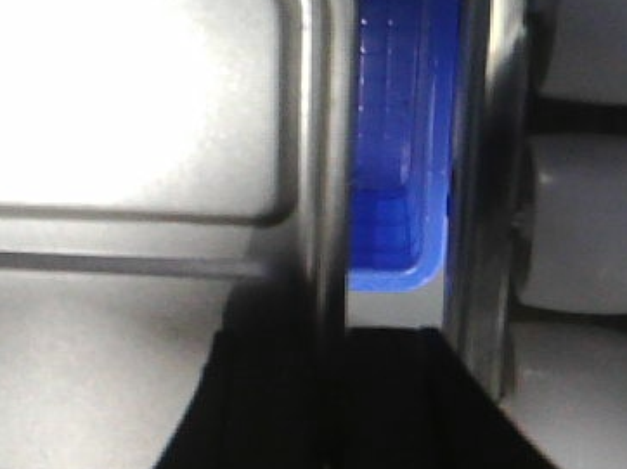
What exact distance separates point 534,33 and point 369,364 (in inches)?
2.42

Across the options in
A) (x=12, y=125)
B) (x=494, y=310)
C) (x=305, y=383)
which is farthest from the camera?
(x=494, y=310)

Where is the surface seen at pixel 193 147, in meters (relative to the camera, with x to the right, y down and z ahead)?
(-0.017, -0.013, 0.123)

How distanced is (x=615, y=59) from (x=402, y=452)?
0.236 feet

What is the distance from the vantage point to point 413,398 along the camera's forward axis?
9.7 centimetres

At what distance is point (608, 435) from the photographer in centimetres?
15.4

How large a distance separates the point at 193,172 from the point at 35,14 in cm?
3.1

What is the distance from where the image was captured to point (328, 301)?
11.4 centimetres

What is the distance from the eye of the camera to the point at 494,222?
0.476ft

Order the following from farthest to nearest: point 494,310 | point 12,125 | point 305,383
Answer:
point 494,310, point 12,125, point 305,383

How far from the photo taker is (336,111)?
0.353 ft

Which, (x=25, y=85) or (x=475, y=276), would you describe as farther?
(x=475, y=276)

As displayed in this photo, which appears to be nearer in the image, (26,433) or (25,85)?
(25,85)

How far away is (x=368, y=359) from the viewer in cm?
10.5

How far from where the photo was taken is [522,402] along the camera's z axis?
15.5 centimetres

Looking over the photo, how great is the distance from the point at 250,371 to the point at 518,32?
0.223 ft

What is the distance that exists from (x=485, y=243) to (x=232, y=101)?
54 mm

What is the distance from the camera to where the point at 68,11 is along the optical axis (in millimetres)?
111

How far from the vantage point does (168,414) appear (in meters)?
0.14

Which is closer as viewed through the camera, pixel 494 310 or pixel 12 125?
pixel 12 125

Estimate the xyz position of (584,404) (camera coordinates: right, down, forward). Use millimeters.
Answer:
(47, 29, 153)

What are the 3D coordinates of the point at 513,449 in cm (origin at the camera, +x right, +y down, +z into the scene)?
(1.9, 2.1, 8.5)
